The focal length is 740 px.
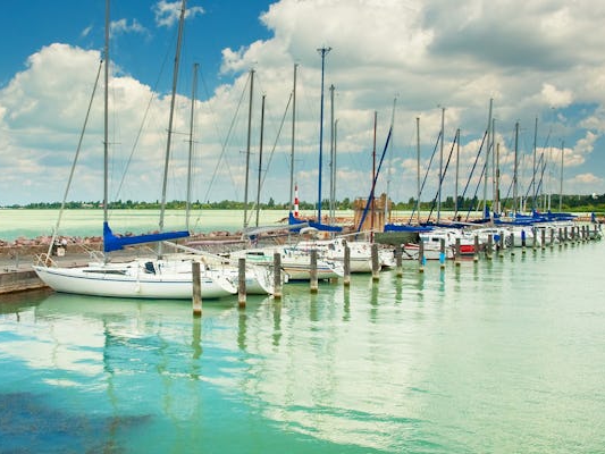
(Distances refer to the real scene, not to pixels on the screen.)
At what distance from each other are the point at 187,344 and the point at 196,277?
4.22 metres

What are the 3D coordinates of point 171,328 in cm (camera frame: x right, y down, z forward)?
(-348, 272, 1951)

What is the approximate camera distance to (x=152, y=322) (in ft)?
66.6

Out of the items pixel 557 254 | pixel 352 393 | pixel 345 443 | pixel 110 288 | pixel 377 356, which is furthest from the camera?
pixel 557 254

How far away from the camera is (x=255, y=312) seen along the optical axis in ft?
74.3

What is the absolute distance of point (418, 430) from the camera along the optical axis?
11.5m

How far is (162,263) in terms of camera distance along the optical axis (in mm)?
24317

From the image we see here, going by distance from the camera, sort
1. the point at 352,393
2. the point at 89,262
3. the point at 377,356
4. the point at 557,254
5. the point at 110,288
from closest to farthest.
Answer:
1. the point at 352,393
2. the point at 377,356
3. the point at 110,288
4. the point at 89,262
5. the point at 557,254

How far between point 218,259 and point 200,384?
11.5 meters

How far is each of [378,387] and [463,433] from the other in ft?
8.78

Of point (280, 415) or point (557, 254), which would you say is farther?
point (557, 254)

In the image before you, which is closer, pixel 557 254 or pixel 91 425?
pixel 91 425

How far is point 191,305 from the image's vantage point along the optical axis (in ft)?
76.4

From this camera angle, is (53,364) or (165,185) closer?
(53,364)

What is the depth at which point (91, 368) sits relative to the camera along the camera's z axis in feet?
48.2

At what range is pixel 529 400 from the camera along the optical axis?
44.4 feet

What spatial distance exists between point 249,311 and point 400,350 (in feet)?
21.1

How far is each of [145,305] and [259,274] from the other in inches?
161

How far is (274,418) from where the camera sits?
11.8 m

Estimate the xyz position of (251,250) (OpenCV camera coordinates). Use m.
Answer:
(-2.12, 0.97, 30.67)

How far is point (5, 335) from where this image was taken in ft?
58.2

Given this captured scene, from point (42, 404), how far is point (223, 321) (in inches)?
366

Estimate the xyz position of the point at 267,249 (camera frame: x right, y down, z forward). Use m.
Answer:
(-1.52, 0.95, 31.73)
